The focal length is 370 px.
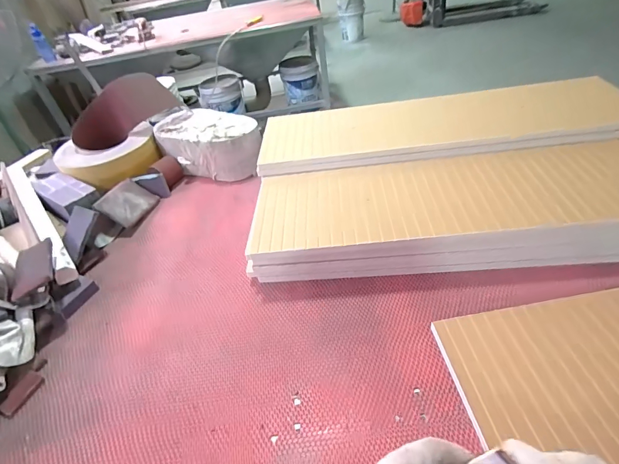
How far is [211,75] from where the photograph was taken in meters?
2.405

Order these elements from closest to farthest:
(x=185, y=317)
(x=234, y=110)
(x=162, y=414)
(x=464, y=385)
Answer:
(x=464, y=385) < (x=162, y=414) < (x=185, y=317) < (x=234, y=110)

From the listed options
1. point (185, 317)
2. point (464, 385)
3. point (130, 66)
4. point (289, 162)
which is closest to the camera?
point (464, 385)

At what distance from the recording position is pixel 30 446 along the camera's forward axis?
499mm

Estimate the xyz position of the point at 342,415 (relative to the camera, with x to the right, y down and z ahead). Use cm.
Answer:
(4.2, 23.8, 47.4)

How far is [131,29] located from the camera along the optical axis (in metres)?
2.336

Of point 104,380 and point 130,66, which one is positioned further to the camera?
point 130,66

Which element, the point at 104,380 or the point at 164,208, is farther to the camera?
the point at 164,208

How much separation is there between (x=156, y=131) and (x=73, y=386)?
0.609m

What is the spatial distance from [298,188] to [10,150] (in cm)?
178.0

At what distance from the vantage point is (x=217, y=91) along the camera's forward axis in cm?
231.6

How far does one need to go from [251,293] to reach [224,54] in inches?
83.81

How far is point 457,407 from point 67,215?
80.7 cm

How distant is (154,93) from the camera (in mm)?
958

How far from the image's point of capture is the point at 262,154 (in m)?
0.769

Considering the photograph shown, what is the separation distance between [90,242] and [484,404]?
0.785 m

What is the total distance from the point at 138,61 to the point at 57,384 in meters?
1.947

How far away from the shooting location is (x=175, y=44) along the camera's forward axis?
2172 mm

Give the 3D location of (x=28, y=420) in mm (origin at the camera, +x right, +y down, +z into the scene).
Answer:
(-409, 274, 533)

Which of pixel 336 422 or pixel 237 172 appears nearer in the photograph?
pixel 336 422

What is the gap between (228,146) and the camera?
33.60 inches

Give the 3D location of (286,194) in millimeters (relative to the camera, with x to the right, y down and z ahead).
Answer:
(-45, -73, 704)

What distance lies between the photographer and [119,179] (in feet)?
2.927
